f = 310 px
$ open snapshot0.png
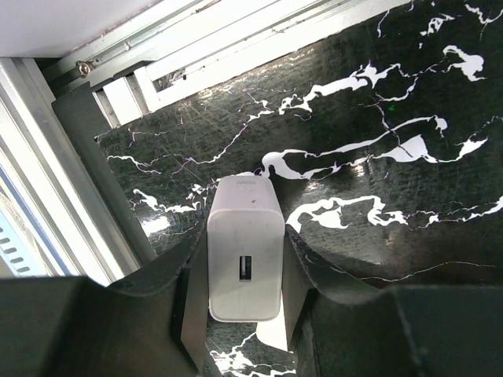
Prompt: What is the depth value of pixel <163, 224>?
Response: Roughly 235 millimeters.

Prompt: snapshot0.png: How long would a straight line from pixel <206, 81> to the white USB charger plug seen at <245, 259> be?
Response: Roughly 120 millimeters.

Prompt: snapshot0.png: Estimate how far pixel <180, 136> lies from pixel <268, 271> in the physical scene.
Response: Around 115 millimeters, point to point.

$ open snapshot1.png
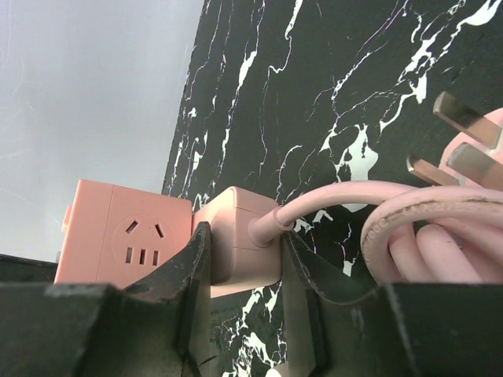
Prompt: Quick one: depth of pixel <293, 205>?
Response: That's 116 millimeters.

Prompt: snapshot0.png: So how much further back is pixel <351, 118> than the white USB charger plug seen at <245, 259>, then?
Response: 42 millimeters, approximately.

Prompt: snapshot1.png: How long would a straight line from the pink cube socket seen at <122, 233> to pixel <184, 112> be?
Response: Best guess: 204 millimeters.

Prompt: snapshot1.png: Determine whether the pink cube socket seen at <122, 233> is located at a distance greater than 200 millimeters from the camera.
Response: no

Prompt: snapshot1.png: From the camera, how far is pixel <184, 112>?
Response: Estimated at 326 millimeters.

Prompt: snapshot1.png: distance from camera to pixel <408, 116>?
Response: 120 millimeters or so.

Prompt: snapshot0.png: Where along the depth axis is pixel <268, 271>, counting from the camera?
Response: It's roughly 130 millimeters from the lens.

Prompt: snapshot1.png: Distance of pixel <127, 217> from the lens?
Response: Depth: 154 millimeters.

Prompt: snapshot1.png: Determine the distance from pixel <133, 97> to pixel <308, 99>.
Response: It comes to 273 millimeters.

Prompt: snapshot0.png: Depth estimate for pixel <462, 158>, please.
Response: The camera is 165 millimeters from pixel <462, 158>.

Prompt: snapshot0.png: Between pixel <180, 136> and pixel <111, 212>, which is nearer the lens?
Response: Pixel <180, 136> sits closer.

